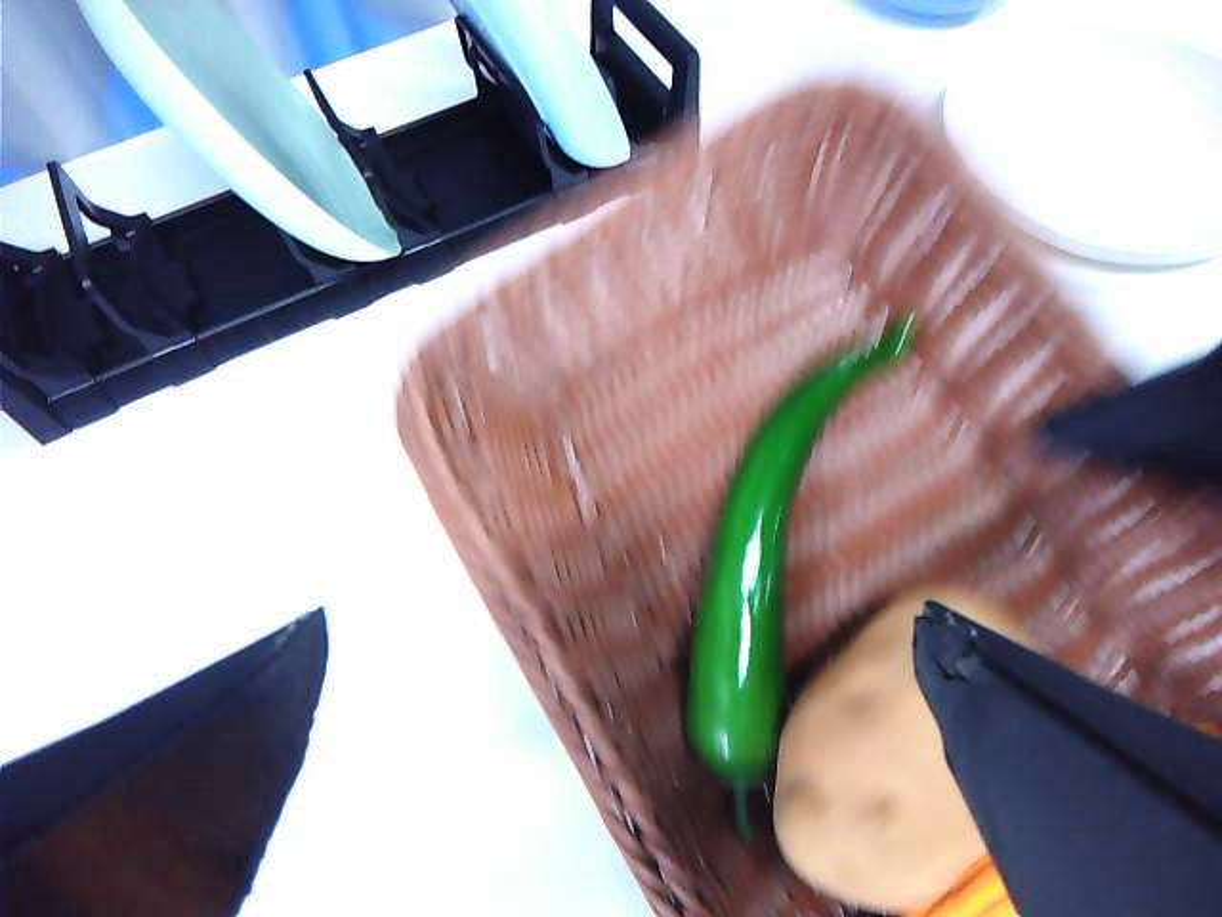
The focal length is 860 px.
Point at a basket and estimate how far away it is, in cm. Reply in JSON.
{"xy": [579, 415], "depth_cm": 37.0}
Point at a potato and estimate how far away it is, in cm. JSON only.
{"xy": [863, 768], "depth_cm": 8.4}
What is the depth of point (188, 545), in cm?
42.5
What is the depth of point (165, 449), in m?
0.455
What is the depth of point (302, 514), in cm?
43.1
